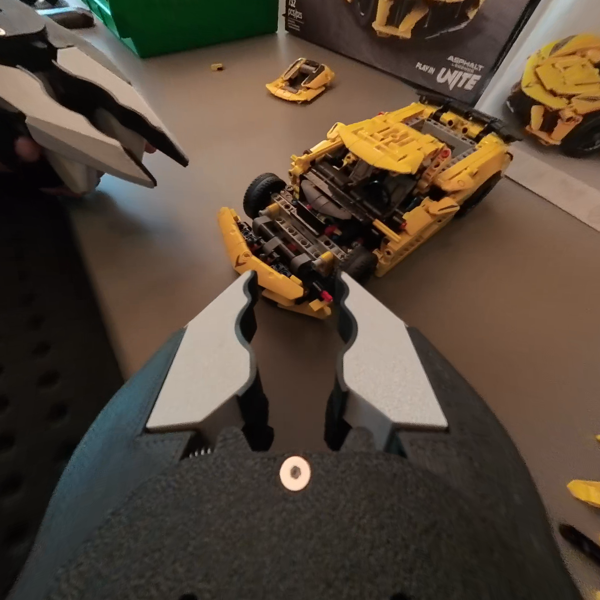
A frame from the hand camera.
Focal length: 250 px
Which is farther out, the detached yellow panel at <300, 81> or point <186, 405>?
The detached yellow panel at <300, 81>
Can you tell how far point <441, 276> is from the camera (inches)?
Approx. 8.5 in
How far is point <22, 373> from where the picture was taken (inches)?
Approx. 5.7 in
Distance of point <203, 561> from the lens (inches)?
Approx. 1.6 in
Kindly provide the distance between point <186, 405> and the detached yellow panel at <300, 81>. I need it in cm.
Approx. 47.6 cm
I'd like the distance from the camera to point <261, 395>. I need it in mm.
Approx. 159 mm
